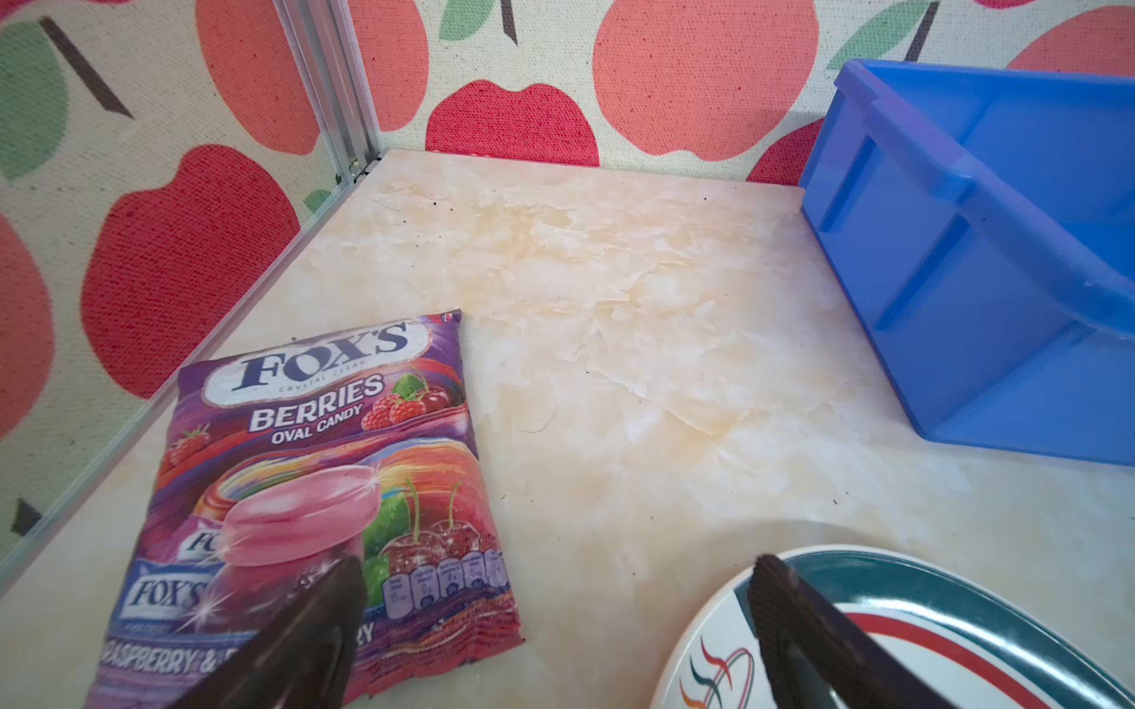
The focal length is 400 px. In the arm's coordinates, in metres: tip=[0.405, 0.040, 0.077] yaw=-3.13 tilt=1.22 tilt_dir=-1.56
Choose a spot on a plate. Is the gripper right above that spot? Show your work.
Plate: at (979, 651)
Where the gripper would land: (554, 633)
Gap right in the image ≈ 0.147 m
Gap up in the image ≈ -0.007 m
Image right, in the arm's axes = (cos(yaw), sin(yaw)) = (cos(-3.13), sin(-3.13)) = (-1.000, -0.012)
Image up, in the arm's axes = (-sin(yaw), cos(yaw)) = (0.012, -1.000)
Move = gap right · image right + gap up · image up = 0.147 · (-1.000, -0.012) + (-0.007) · (0.012, -1.000) = (-0.147, 0.005) m
New position = tip + move = (0.405, 0.040) + (-0.147, 0.005) = (0.258, 0.045) m
Length of the move = √((-0.147)² + 0.005²) = 0.147 m
Lined up (within 0.02 m)? 0.147 ≥ 0.02, so no
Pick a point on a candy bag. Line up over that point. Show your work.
Candy bag: at (317, 466)
Where the gripper would land: (554, 633)
Gap right in the image ≈ -0.089 m
Gap up in the image ≈ 0.046 m
Image right, in the arm's axes = (cos(yaw), sin(yaw)) = (cos(-3.13), sin(-3.13)) = (-1.000, -0.012)
Image up, in the arm's axes = (-sin(yaw), cos(yaw)) = (0.012, -1.000)
Move = gap right · image right + gap up · image up = -0.089 · (-1.000, -0.012) + 0.046 · (0.012, -1.000) = (0.090, -0.045) m
New position = tip + move = (0.405, 0.040) + (0.090, -0.045) = (0.495, -0.005) m
Length of the move = √(0.090² + (-0.045)²) = 0.101 m
Lined up already (within 0.02 m)? 0.101 ≥ 0.02, so no
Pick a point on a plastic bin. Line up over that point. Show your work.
Plastic bin: at (967, 181)
Where the gripper would land: (554, 633)
Gap right in the image ≈ 0.179 m
Gap up in the image ≈ 0.137 m
Image right, in the arm's axes = (cos(yaw), sin(yaw)) = (cos(-3.13), sin(-3.13)) = (-1.000, -0.012)
Image up, in the arm's axes = (-sin(yaw), cos(yaw)) = (0.012, -1.000)
Move = gap right · image right + gap up · image up = 0.179 · (-1.000, -0.012) + 0.137 · (0.012, -1.000) = (-0.177, -0.139) m
New position = tip + move = (0.405, 0.040) + (-0.177, -0.139) = (0.228, -0.099) m
Length of the move = √((-0.177)² + (-0.139)²) = 0.225 m
Lined up already (within 0.02 m)? 0.225 ≥ 0.02, so no
